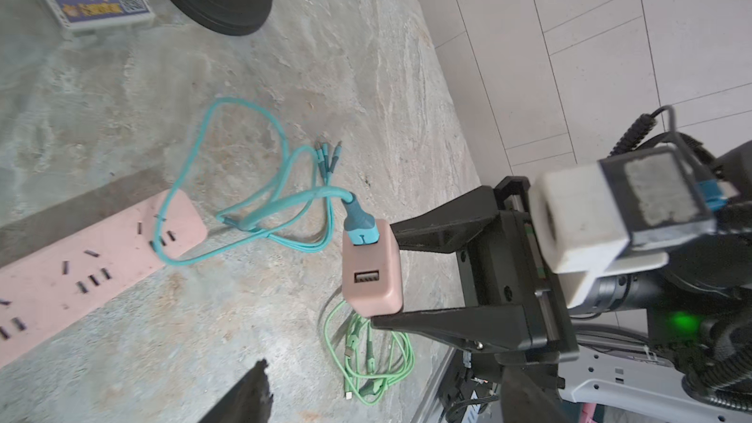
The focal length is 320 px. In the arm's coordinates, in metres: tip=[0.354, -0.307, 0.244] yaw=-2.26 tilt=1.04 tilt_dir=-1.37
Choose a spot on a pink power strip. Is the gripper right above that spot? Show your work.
Pink power strip: at (15, 307)
Where the gripper would land: (172, 324)
Offset right in the picture ≈ -0.083 m
Offset up in the picture ≈ 0.016 m
Picture right, in the arm's axes = (cos(yaw), sin(yaw)) = (cos(-2.26), sin(-2.26)) = (-0.636, -0.772)
Picture up, in the arm's axes = (-sin(yaw), cos(yaw)) = (0.772, -0.636)
Move = offset right · picture right + offset up · picture up = -0.083 · (-0.636, -0.772) + 0.016 · (0.772, -0.636) = (0.065, 0.054) m
Target = tip + move = (0.354, -0.307) + (0.065, 0.054) = (0.419, -0.253) m
Distance to move = √(0.065² + 0.054²) = 0.085 m
Lined up (within 0.02 m)? 0.085 ≥ 0.02, so no
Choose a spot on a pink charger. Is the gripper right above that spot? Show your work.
Pink charger: at (372, 271)
Where the gripper would land: (172, 324)
Offset right in the picture ≈ 0.034 m
Offset up in the picture ≈ 0.031 m
Picture right, in the arm's axes = (cos(yaw), sin(yaw)) = (cos(-2.26), sin(-2.26)) = (-0.636, -0.772)
Picture up, in the arm's axes = (-sin(yaw), cos(yaw)) = (0.772, -0.636)
Move = offset right · picture right + offset up · picture up = 0.034 · (-0.636, -0.772) + 0.031 · (0.772, -0.636) = (0.002, -0.046) m
Target = tip + move = (0.354, -0.307) + (0.002, -0.046) = (0.356, -0.353) m
Distance to move = √(0.002² + (-0.046)²) = 0.046 m
Lined up (within 0.02 m)? 0.046 ≥ 0.02, so no
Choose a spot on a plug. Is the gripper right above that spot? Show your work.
Plug: at (359, 226)
Where the gripper would land: (172, 324)
Offset right in the picture ≈ 0.024 m
Offset up in the picture ≈ 0.051 m
Picture right, in the arm's axes = (cos(yaw), sin(yaw)) = (cos(-2.26), sin(-2.26)) = (-0.636, -0.772)
Picture up, in the arm's axes = (-sin(yaw), cos(yaw)) = (0.772, -0.636)
Move = offset right · picture right + offset up · picture up = 0.024 · (-0.636, -0.772) + 0.051 · (0.772, -0.636) = (0.024, -0.051) m
Target = tip + move = (0.354, -0.307) + (0.024, -0.051) = (0.378, -0.358) m
Distance to move = √(0.024² + (-0.051)²) = 0.056 m
Lined up (within 0.02 m)? 0.056 ≥ 0.02, so no
